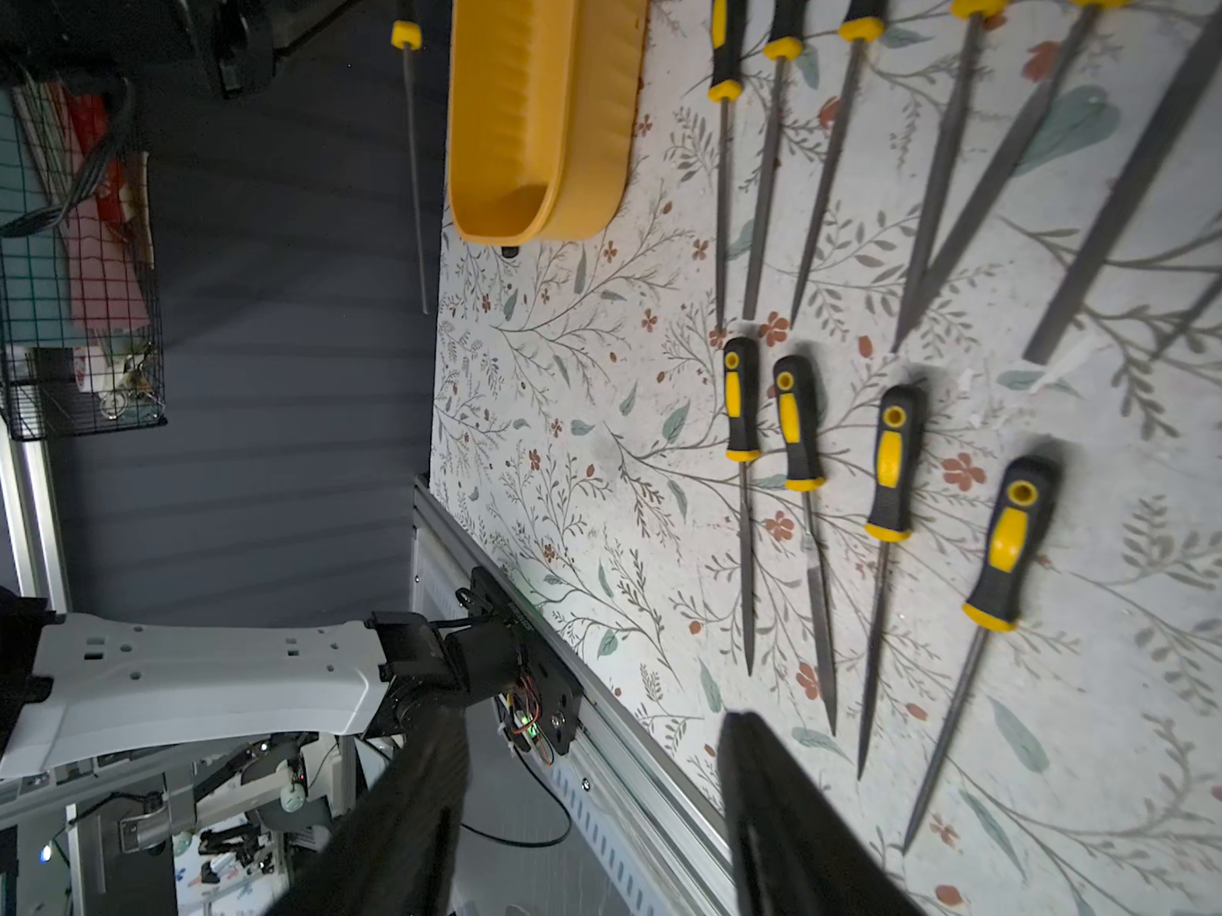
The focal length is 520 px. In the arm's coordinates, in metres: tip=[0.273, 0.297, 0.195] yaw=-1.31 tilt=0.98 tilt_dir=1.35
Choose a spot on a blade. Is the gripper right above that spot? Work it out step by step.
Blade: at (856, 52)
Where the gripper would land: (975, 558)
Offset right in the picture: about -0.050 m
Offset up in the picture: about 0.201 m
Picture right, in the arm's axes = (cos(yaw), sin(yaw)) = (cos(-1.31), sin(-1.31)) = (0.258, -0.966)
Picture up, in the arm's axes = (-sin(yaw), cos(yaw)) = (0.966, 0.258)
Move = offset right * picture right + offset up * picture up = -0.050 * (0.258, -0.966) + 0.201 * (0.966, 0.258) = (0.181, 0.100) m
Goal = tip + move = (0.273, 0.297) + (0.181, 0.100) = (0.454, 0.397) m
Length of the move = sqrt(0.181^2 + 0.100^2) = 0.207 m
Lined up (within 0.02 m)? 0.207 >= 0.02, so no
